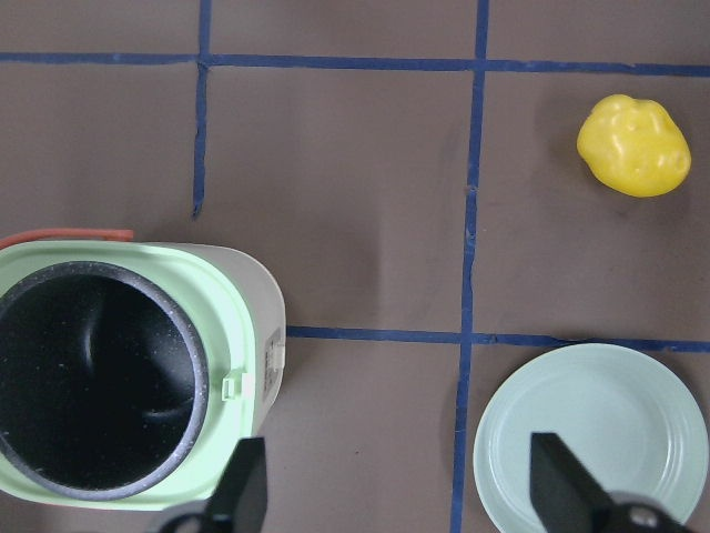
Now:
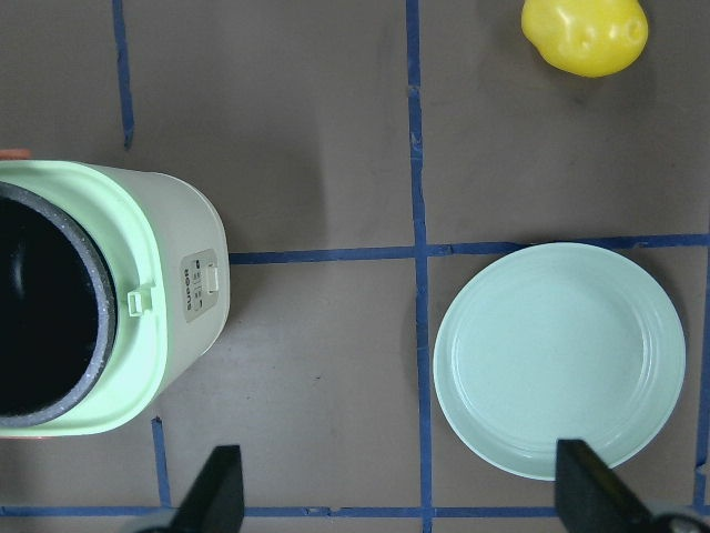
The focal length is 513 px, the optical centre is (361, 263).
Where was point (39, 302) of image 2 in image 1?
[104, 366]
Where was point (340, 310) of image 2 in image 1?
[384, 388]
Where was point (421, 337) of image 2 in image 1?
[460, 419]
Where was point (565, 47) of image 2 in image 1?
[616, 169]
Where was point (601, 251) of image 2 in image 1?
[635, 353]
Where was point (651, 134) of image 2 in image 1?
[684, 249]
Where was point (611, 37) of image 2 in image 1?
[659, 165]
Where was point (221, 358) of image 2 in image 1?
[263, 426]
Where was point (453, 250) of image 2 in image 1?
[497, 339]
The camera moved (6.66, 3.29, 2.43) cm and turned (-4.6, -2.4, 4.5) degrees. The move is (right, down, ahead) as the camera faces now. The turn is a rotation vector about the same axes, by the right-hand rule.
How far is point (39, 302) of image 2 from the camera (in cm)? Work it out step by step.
Match in image 1: (104, 366)
Lens distortion: small
Without the rotation = (104, 366) rotated by (4.6, 2.4, -4.5) degrees = (141, 340)
Disparity in x = 141 - 39 = 102 px
Pixels from centre = 141 - 361 = -220 px
Depth = (focal length × move right - pixels from centre × move ahead) / disparity = (513 × 6.66 - (-220) × 2.43) / 102 = (3416.58 - (-534.6)) / 102 = 3951.18 / 102 = 38.7 cm
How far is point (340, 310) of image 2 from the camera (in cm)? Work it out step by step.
Match in image 1: (384, 388)
Lens distortion: small
Without the rotation = (384, 388) rotated by (4.6, 2.4, -4.5) degrees = (413, 342)
Disparity in x = 413 - 340 = 73 px
Pixels from centre = 413 - 361 = 52 px
Depth = (focal length × move right - pixels from centre × move ahead) / disparity = (513 × 6.66 - 52 × 2.43) / 73 = (3416.58 - 126.36) / 73 = 3290.22 / 73 = 45.1 cm
